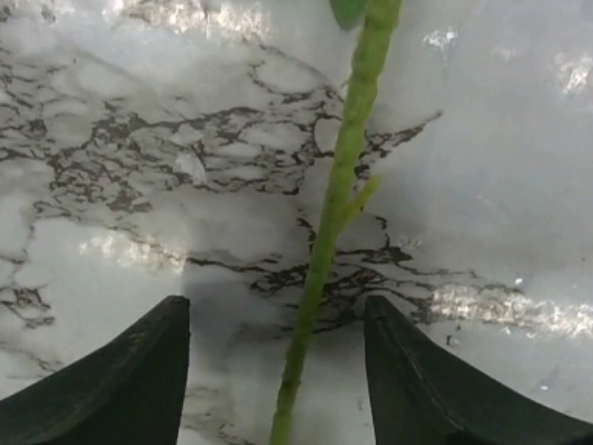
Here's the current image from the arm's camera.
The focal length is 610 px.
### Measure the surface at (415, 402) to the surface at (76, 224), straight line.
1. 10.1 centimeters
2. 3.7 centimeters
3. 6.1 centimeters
1. 10.1 centimeters

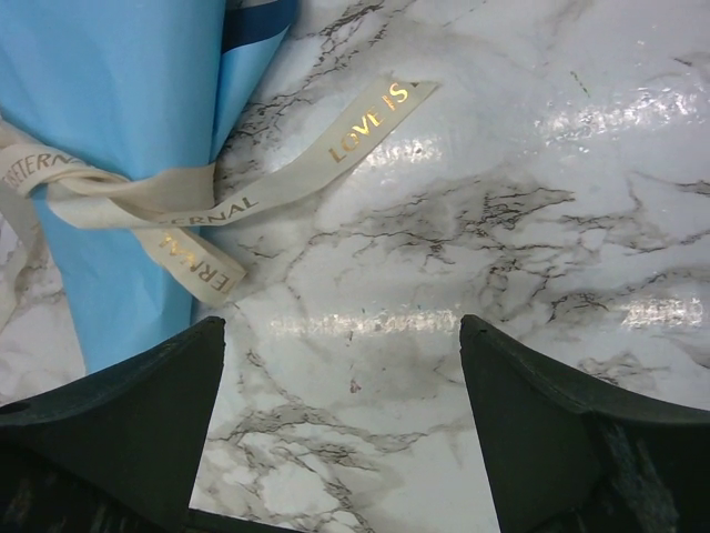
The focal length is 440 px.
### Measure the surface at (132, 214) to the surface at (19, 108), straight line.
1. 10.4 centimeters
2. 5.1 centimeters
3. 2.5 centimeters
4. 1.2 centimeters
1. 10.4 centimeters

